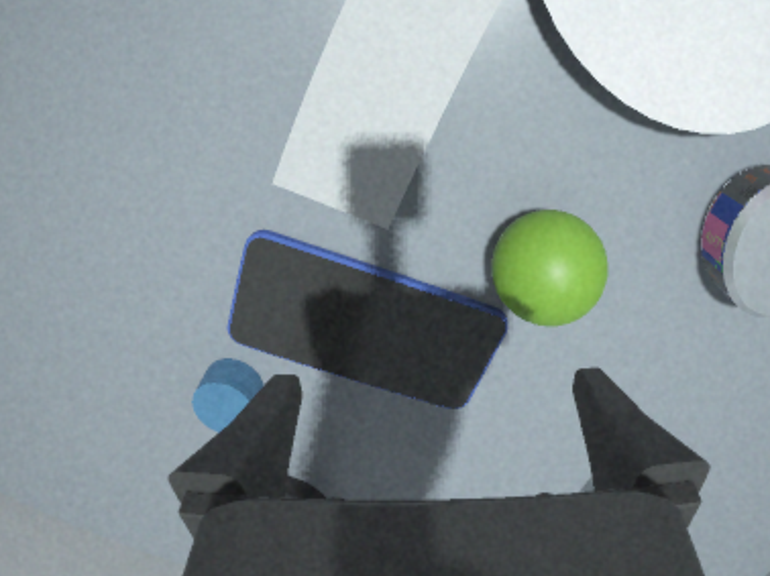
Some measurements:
gripper advance to level with the block: 11.8 cm.
the ball depth (from camera): 22.0 cm.
the block side relative to gripper (left/right): Left.
sideways offset of the ball from fingertips: Right 4.9 cm.
the phone depth along approach from the fingertips: 13.6 cm.
the phone L-R distance from jaws: Left 4.0 cm.
